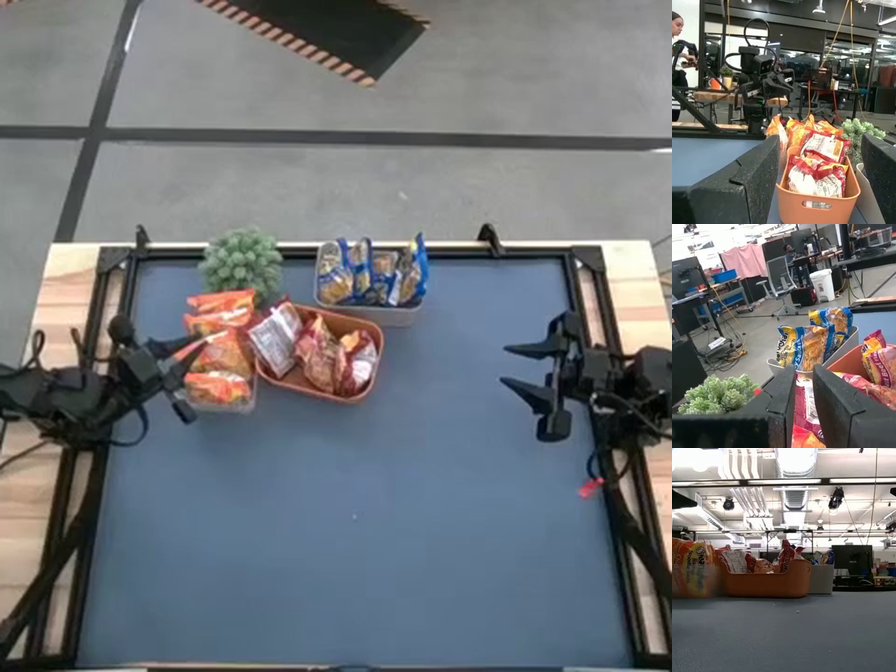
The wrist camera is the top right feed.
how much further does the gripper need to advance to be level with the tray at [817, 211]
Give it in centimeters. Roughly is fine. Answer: 14 centimeters
